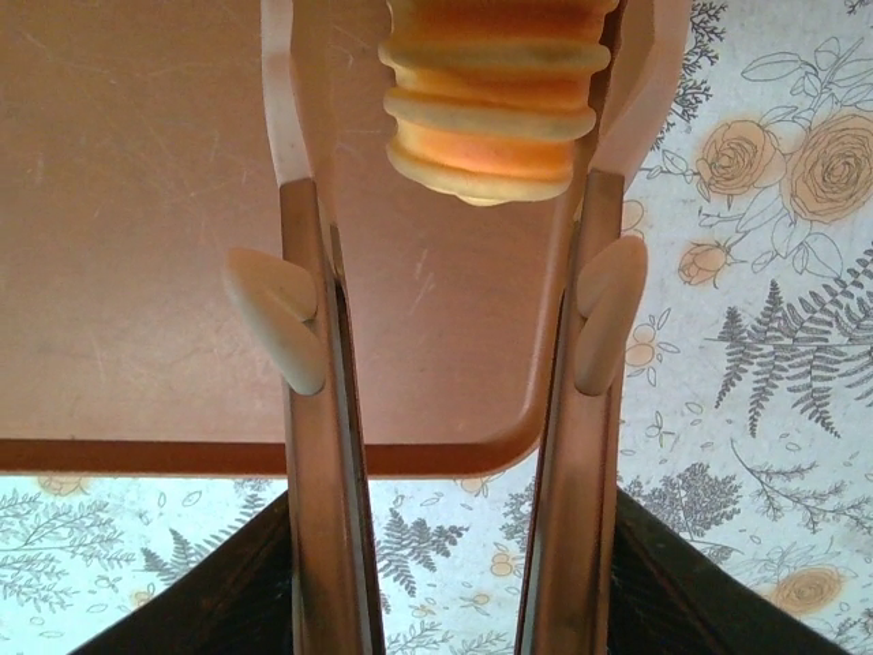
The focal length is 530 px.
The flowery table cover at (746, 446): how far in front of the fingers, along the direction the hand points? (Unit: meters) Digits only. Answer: 0.126
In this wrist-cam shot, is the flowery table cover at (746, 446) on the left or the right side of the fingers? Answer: right
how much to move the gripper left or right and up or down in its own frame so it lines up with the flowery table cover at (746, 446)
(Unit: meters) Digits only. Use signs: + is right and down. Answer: (0.143, 0.088)
